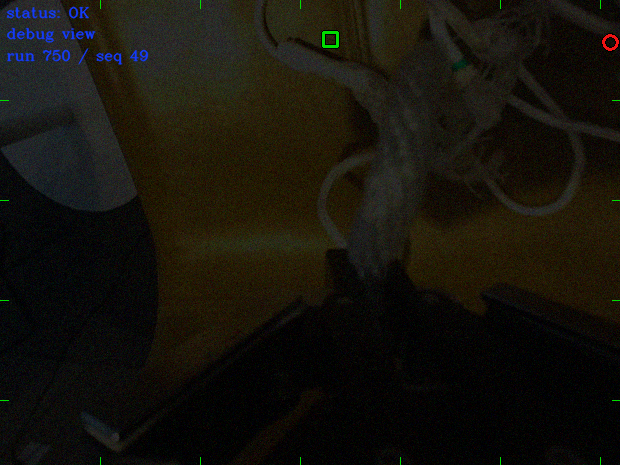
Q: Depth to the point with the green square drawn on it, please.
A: 12.6 inches
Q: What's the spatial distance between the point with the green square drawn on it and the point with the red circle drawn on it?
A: 6.4 inches
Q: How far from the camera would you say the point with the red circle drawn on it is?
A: 11.0 inches
